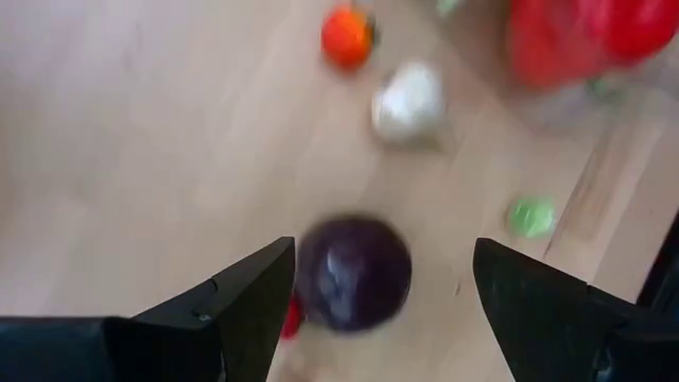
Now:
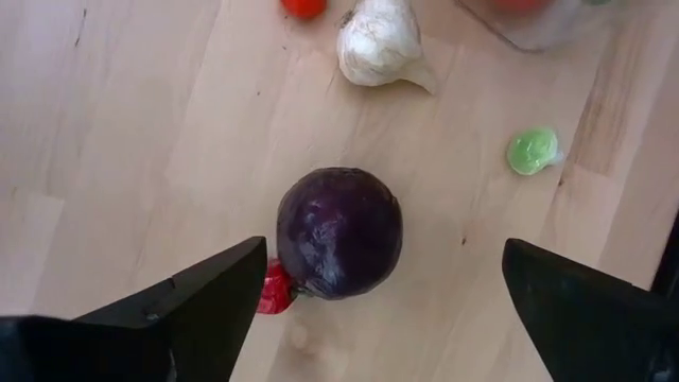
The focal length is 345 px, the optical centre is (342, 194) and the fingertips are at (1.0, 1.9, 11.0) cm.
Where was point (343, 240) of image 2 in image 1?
[358, 281]
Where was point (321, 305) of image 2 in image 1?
[325, 340]
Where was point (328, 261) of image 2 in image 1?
[342, 298]
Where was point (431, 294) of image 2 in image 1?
[426, 336]
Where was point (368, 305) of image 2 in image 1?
[369, 344]
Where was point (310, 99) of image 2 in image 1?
[339, 141]
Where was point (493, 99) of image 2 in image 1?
[501, 164]
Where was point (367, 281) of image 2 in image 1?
[374, 319]
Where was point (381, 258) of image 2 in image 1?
[391, 303]
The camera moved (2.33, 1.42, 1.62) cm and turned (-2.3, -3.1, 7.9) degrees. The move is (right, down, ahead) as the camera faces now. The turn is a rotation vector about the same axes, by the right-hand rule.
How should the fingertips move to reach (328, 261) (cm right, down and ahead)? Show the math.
In image 1: (342, 298)
Lens distortion: small
With the camera's turn undone = (342, 298) rotated by (2.3, 3.1, -7.9) degrees = (374, 281)
Disparity in x = 374 - 328 = 46 px
Pixels from centre = 374 - 342 = 32 px
Depth = (focal length × move right - pixels from centre × move ahead) / disparity = (345 × 2.33 - 32 × 1.62) / 46 = (803.85 - 51.84) / 46 = 752.01 / 46 = 16.3 cm
Right of the camera = (x - centre x) × depth / focal length = (328 - 342) × 16.3 / 345 = -0.7 cm
Down from the camera = (y - centre y) × depth / focal length = (261 - 194) × 16.3 / 345 = 3.2 cm
From the fingertips = (right, down, depth) - fingertips = (-0.7, 3.2, 16.3) - (1.0, 1.9, 11.0) = (-1.7, 1.3, 5.3) cm
If I closed now, would that point be between the fingertips? no
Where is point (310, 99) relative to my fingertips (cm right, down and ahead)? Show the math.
In image 1: (339, 141)
Lens distortion: small
With the camera's turn undone = (339, 141) rotated by (2.3, 3.1, -7.9) degrees = (349, 126)
Disparity in x = 349 - 310 = 39 px
Pixels from centre = 349 - 342 = 7 px
Depth = (focal length × move right - pixels from centre × move ahead) / disparity = (345 × 2.33 - 7 × 1.62) / 39 = (803.85 - 11.34) / 39 = 792.51 / 39 = 20.3 cm
Right of the camera = (x - centre x) × depth / focal length = (310 - 342) × 20.3 / 345 = -1.9 cm
Down from the camera = (y - centre y) × depth / focal length = (99 - 194) × 20.3 / 345 = -5.6 cm
From the fingertips = (right, down, depth) - fingertips = (-1.9, -5.6, 20.3) - (1.0, 1.9, 11.0) = (-2.9, -7.5, 9.3) cm
If I closed now, would that point be between the fingertips? no
